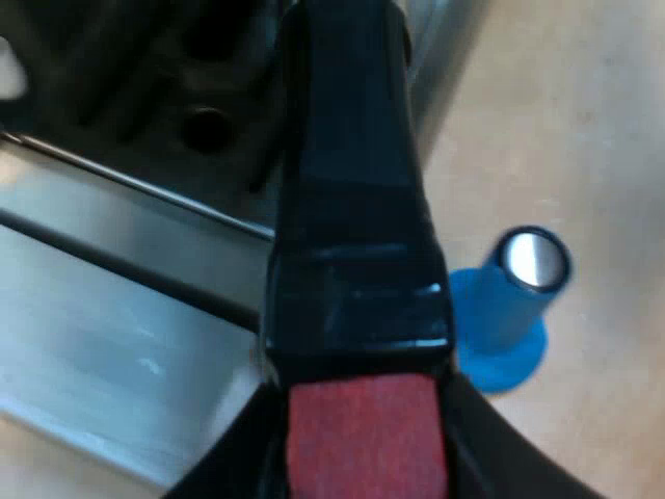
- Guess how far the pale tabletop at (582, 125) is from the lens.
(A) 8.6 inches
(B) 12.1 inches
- (B)
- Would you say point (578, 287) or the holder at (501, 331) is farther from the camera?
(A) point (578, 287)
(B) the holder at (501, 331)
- (A)
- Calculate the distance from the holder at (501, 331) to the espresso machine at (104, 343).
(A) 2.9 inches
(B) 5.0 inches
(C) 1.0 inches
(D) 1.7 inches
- (B)
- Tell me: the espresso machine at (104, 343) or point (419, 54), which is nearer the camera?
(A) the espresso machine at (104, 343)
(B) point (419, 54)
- (A)
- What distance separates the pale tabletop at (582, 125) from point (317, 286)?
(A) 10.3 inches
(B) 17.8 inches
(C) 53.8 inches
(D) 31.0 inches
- (A)
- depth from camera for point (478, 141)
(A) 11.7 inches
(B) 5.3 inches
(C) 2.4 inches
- (A)
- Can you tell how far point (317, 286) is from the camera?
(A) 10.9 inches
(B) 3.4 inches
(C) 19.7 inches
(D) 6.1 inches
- (B)
